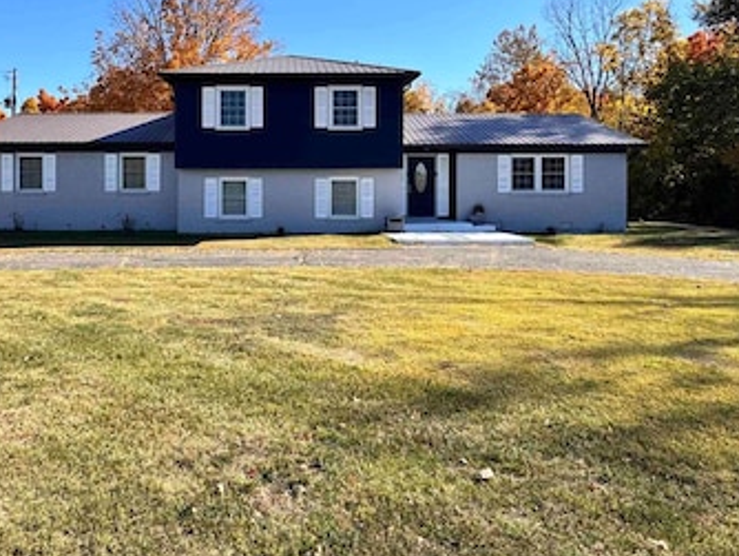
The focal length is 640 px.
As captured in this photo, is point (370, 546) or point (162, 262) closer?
point (370, 546)

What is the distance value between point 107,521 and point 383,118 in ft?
51.9

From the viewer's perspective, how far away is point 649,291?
1005cm

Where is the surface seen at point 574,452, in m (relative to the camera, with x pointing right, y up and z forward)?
(1.21, -1.02, 4.34)

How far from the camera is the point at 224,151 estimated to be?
57.4 ft

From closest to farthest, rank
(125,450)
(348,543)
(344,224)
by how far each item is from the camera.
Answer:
(348,543) → (125,450) → (344,224)

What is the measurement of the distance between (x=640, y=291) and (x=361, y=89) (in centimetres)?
1019

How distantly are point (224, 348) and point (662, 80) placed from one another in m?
25.5

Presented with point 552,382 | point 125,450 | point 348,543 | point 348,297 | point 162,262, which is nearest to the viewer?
point 348,543

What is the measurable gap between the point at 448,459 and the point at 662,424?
1.65m

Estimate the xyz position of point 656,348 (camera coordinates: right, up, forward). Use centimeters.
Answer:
(267, -60, 673)

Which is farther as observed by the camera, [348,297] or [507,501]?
[348,297]

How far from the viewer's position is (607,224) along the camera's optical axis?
20.2 meters

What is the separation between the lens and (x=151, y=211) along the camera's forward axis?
1890cm

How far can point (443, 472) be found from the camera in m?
3.98

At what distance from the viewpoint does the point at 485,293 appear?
9472 millimetres

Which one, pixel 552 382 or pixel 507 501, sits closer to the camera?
pixel 507 501

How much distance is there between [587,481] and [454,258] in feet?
31.2

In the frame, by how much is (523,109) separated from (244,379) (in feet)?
109

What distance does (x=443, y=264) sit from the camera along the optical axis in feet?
40.4

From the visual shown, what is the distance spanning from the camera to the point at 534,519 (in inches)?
140

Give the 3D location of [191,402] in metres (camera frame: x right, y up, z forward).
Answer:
(-1.34, -0.89, 4.83)

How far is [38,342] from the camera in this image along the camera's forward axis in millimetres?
6245
